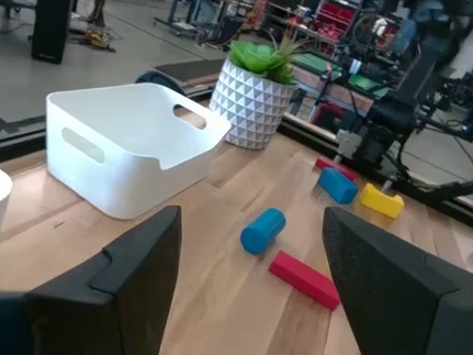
- Would you need to add to the white bin near (130,154)'s x-coordinate to reach the centre's x?
A) yes
B) no
- A
- A vertical partition drawn in the image halfway between the red bar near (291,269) and the yellow block near (385,203) splits the picture in two. Which part holds the red bar: right or left?
A) right
B) left
- B
- If arms enter from the left and right edges of the photo and the nearer arm always does the grasp, should the left arm take the yellow block near (385,203)?
A) yes
B) no
- B
- To focus on the yellow block near (385,203) instead of the red bar, should a photographer set the lens nearer or farther?
A) farther
B) nearer
- A
